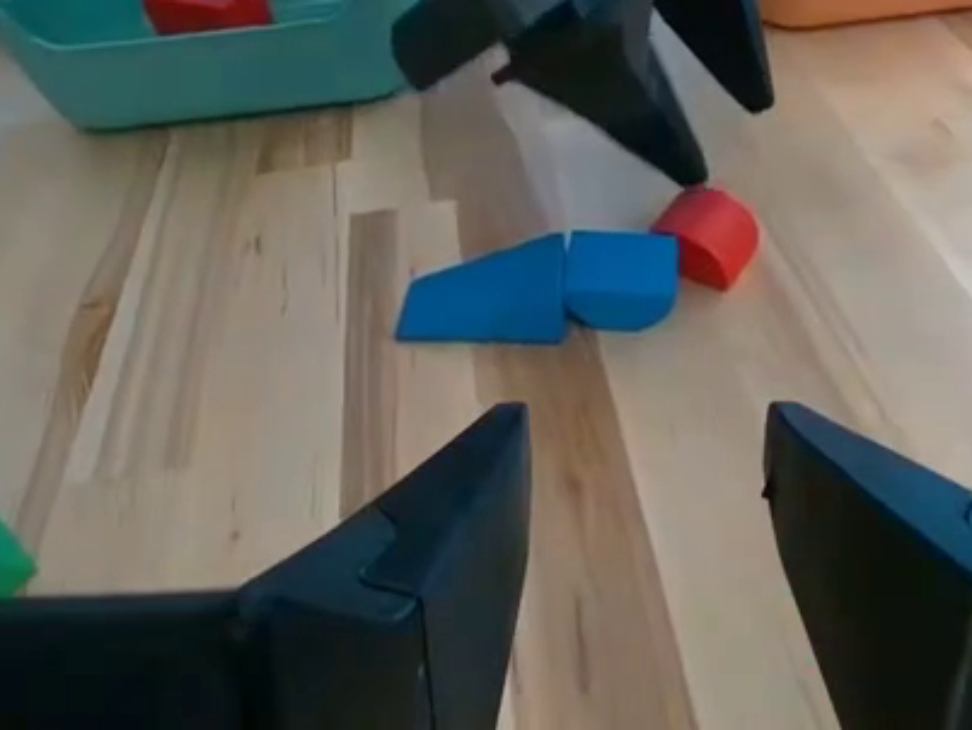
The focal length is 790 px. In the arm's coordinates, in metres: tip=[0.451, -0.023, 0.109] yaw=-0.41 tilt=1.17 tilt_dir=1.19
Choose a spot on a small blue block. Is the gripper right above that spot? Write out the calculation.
Small blue block: pixel (484, 300)
Going straight down, the gripper lands at: (653, 721)
Gap right in the image ≈ -0.050 m
Gap up in the image ≈ 0.130 m
Image right, in the arm's axes = (cos(yaw), sin(yaw)) = (cos(-0.41), sin(-0.41)) = (0.917, -0.399)
Image up, in the arm's axes = (-sin(yaw), cos(yaw)) = (0.399, 0.917)
Move = gap right × image right + gap up × image up = -0.050 × (0.917, -0.399) + 0.130 × (0.399, 0.917) = (0.006, 0.139) m
New position = tip + move = (0.451, -0.023) + (0.006, 0.139) = (0.457, 0.116) m
Length of the move = √(0.006² + 0.139²) = 0.139 m
Lined up (within 0.02 m)? 0.139 ≥ 0.02, so no
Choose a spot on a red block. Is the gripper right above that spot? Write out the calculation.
Red block: pixel (709, 223)
Going straight down, the gripper lands at: (653, 721)
Gap right in the image ≈ 0.030 m
Gap up in the image ≈ 0.158 m
Image right, in the arm's axes = (cos(yaw), sin(yaw)) = (cos(-0.41), sin(-0.41)) = (0.917, -0.399)
Image up, in the arm's axes = (-sin(yaw), cos(yaw)) = (0.399, 0.917)
Move = gap right × image right + gap up × image up = 0.030 × (0.917, -0.399) + 0.158 × (0.399, 0.917) = (0.091, 0.133) m
New position = tip + move = (0.451, -0.023) + (0.091, 0.133) = (0.542, 0.110) m
Length of the move = √(0.091² + 0.133²) = 0.161 m
Lined up (within 0.02 m)? 0.161 ≥ 0.02, so no
